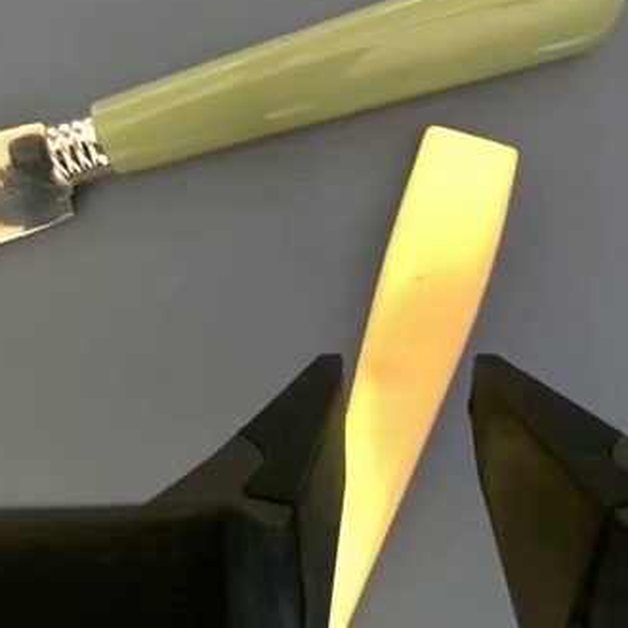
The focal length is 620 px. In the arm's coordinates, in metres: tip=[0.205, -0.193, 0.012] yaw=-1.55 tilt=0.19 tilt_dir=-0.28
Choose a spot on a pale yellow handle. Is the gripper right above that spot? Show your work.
Pale yellow handle: pixel (424, 268)
Spot straight below the gripper: (403, 366)
Gap right in the image ≈ 0.003 m
Gap up in the image ≈ 0.019 m
Image right, in the arm's axes = (cos(yaw), sin(yaw)) = (cos(-1.55), sin(-1.55)) = (0.021, -1.000)
Image up, in the arm's axes = (-sin(yaw), cos(yaw)) = (1.000, 0.021)
Move = gap right * image right + gap up * image up = 0.003 * (0.021, -1.000) + 0.019 * (1.000, 0.021) = (0.019, -0.003) m
Target = tip + move = (0.205, -0.193) + (0.019, -0.003) = (0.224, -0.196) m
Length of the move = sqrt(0.019^2 + (-0.003)^2) = 0.019 m
Lined up (within 0.02 m)? 0.019 < 0.02, so yes
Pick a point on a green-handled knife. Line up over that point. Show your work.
Green-handled knife: pixel (315, 83)
Spot straight below the gripper: (403, 366)
Gap right in the image ≈ -0.016 m
Gap up in the image ≈ 0.053 m
Image right, in the arm's axes = (cos(yaw), sin(yaw)) = (cos(-1.55), sin(-1.55)) = (0.021, -1.000)
Image up, in the arm's axes = (-sin(yaw), cos(yaw)) = (1.000, 0.021)
Move = gap right * image right + gap up * image up = -0.016 * (0.021, -1.000) + 0.053 * (1.000, 0.021) = (0.053, 0.017) m
Target = tip + move = (0.205, -0.193) + (0.053, 0.017) = (0.258, -0.176) m
Length of the move = sqrt(0.053^2 + 0.017^2) = 0.056 m
Lined up already (within 0.02 m)? 0.056 >= 0.02, so no
